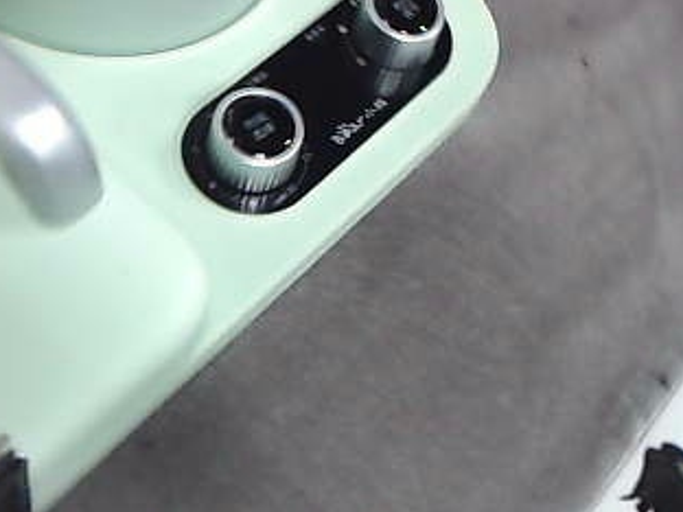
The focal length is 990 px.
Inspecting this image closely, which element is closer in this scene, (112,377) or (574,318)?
(112,377)

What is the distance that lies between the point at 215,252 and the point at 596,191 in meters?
0.20

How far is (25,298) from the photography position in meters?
0.29

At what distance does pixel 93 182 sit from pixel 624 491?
250mm

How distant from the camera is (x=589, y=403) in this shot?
1.380 ft

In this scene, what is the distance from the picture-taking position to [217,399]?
38.4 cm

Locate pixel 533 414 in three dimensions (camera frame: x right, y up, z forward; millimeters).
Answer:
(79, -66, 412)

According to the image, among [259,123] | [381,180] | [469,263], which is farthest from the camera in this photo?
[469,263]

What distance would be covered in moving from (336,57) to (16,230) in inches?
5.94

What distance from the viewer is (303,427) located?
0.39 meters

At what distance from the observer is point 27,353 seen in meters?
0.29

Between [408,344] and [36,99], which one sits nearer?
[36,99]

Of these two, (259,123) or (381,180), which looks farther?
(381,180)

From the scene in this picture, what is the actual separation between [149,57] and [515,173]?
17.9 centimetres

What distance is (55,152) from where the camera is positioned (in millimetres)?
279

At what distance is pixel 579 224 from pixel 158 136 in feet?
0.66

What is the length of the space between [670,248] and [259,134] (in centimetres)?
21.9

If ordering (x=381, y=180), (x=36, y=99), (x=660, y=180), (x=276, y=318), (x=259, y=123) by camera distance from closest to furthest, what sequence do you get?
1. (x=36, y=99)
2. (x=259, y=123)
3. (x=381, y=180)
4. (x=276, y=318)
5. (x=660, y=180)

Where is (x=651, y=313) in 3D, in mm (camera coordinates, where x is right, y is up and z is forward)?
(138, -26, 446)

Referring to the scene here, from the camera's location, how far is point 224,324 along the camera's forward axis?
0.34m

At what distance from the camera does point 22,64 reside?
11.03 inches

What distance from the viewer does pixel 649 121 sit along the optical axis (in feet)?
1.61

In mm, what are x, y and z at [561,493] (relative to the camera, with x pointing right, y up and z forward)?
(88, -95, 401)
